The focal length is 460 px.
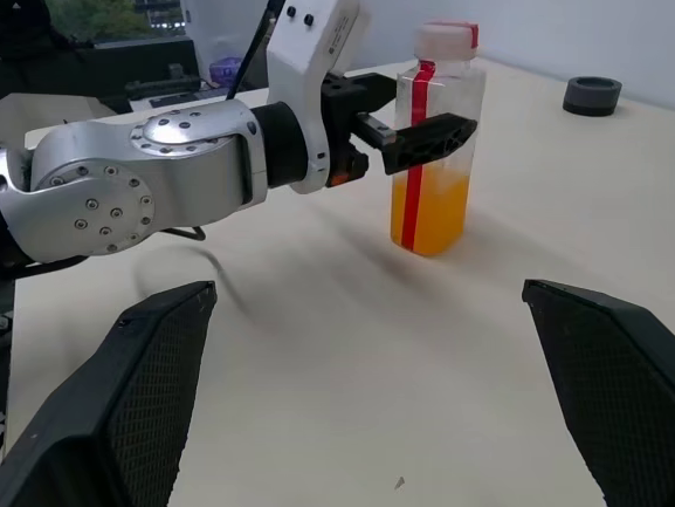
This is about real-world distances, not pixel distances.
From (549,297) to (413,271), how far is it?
26.0 centimetres

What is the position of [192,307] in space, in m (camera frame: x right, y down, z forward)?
(-0.028, 0.010, 0.087)

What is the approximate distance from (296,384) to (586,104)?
0.553 m

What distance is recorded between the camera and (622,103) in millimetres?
647

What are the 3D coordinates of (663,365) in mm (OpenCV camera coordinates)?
(46, 16, 66)

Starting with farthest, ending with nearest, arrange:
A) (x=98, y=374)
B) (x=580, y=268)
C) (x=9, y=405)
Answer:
(x=580, y=268) → (x=9, y=405) → (x=98, y=374)

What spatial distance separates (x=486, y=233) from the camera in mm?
393

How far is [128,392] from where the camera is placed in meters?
0.061

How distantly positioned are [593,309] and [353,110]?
22.3 centimetres

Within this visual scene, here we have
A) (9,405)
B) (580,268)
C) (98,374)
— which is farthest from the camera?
(580,268)

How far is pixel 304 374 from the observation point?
273mm

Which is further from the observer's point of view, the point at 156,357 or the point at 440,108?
the point at 440,108

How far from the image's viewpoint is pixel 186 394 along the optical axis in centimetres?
8.3

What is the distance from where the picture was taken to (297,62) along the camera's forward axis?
9.50 inches

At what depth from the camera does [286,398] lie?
0.850 ft

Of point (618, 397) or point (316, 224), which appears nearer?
point (618, 397)

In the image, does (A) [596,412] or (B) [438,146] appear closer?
(A) [596,412]

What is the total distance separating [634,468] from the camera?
69mm

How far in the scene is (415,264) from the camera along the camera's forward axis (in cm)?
36.0

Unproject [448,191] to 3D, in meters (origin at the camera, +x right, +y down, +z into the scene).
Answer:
(0.080, -0.045, 0.338)

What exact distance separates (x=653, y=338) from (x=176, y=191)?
8.64 inches

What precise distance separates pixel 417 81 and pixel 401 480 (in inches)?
9.02
